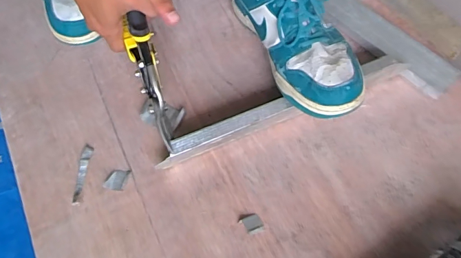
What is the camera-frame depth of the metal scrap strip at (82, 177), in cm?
48.8
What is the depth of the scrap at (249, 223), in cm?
46.5
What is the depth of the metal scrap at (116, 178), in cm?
48.9
